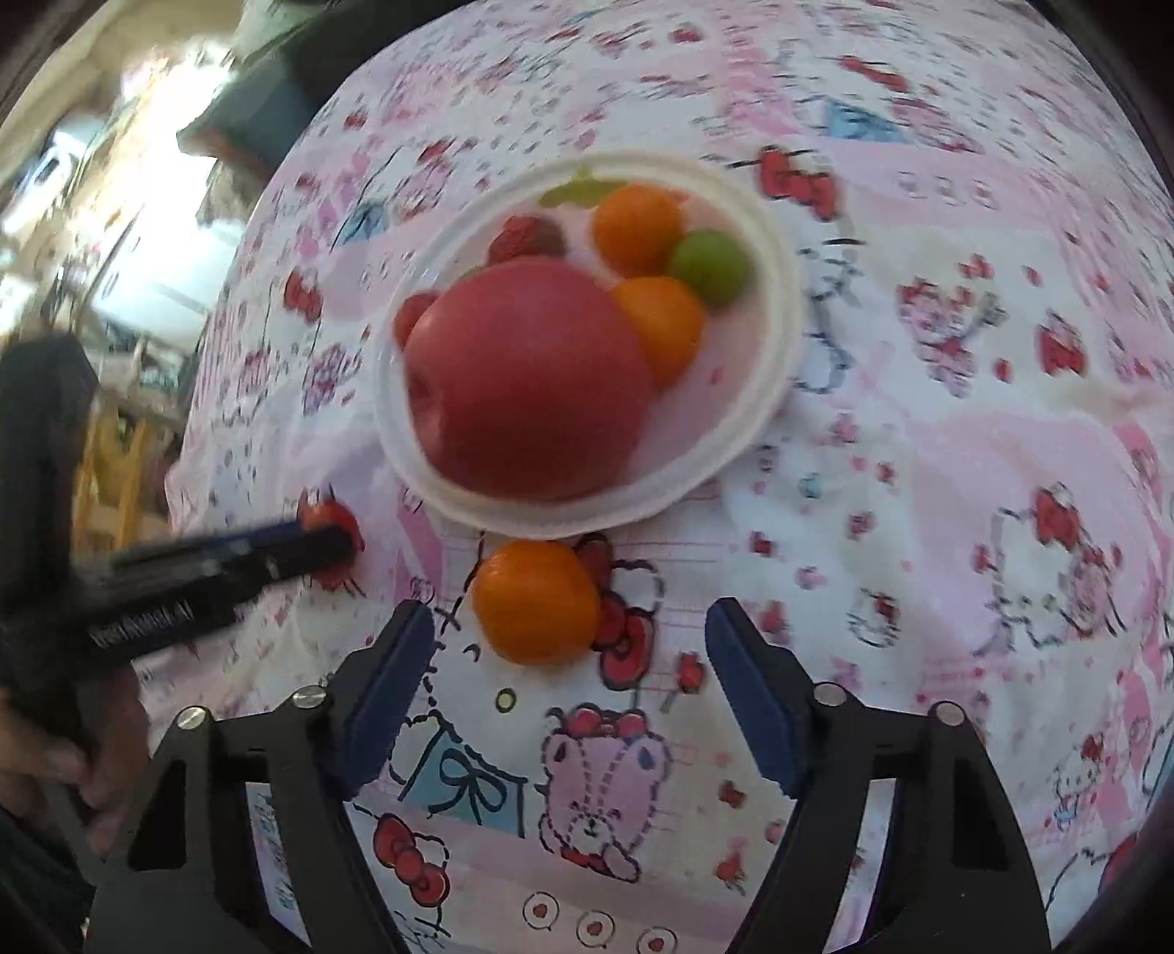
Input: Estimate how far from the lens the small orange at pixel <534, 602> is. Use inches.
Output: ~5.3 inches
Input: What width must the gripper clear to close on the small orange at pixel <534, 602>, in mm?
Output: ~40 millimetres
